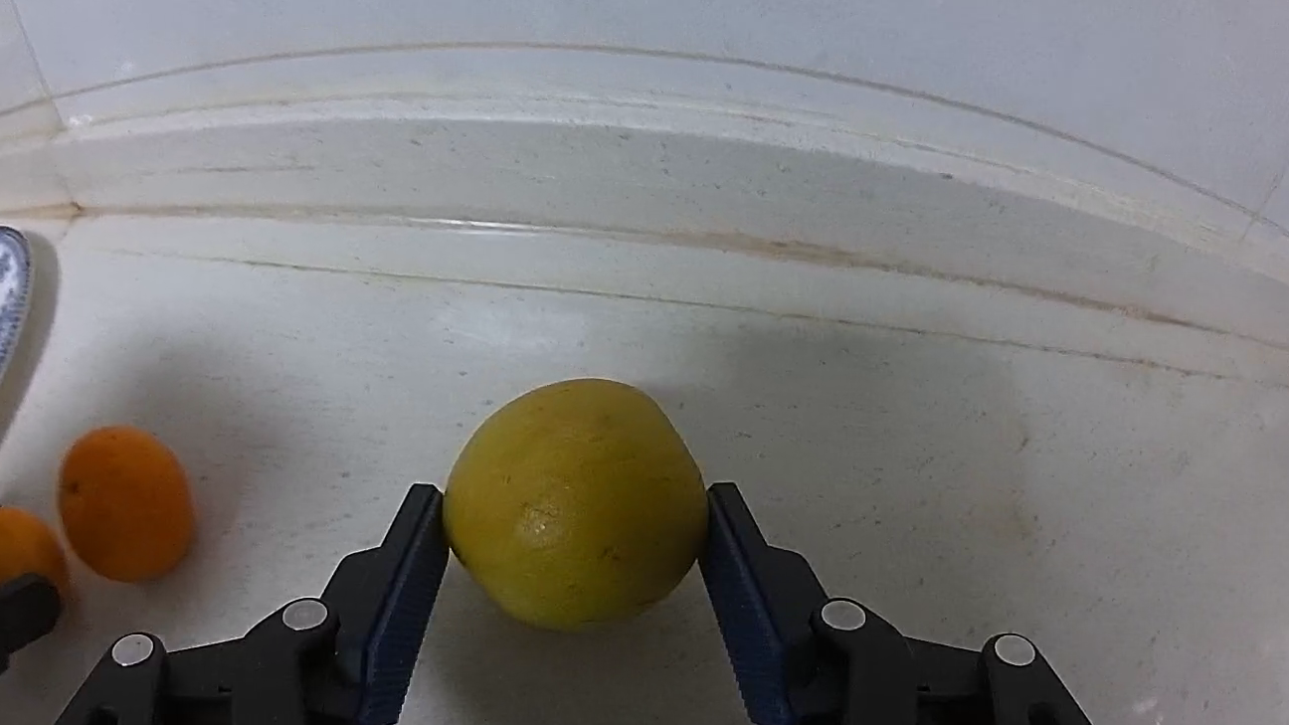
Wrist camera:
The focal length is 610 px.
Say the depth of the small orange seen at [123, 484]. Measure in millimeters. 113 mm
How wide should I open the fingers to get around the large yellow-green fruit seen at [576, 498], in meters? 0.045 m
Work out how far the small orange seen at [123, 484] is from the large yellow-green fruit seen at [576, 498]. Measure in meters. 0.108 m
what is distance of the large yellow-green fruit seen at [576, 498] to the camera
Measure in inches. 3.8 in
